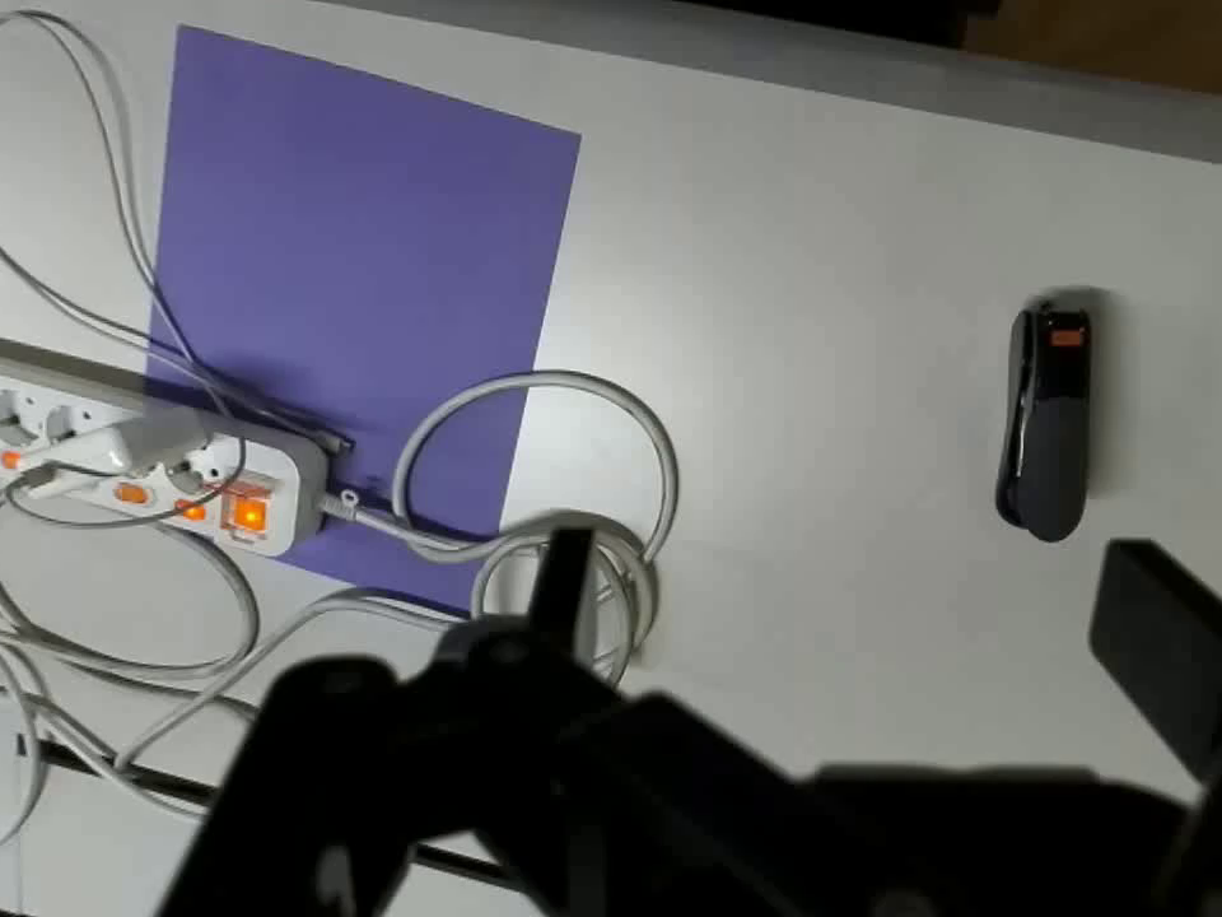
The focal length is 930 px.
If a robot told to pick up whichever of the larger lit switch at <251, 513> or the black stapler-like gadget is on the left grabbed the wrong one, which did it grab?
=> The black stapler-like gadget
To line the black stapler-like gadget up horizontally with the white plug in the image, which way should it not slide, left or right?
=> Right
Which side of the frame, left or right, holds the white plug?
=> Left
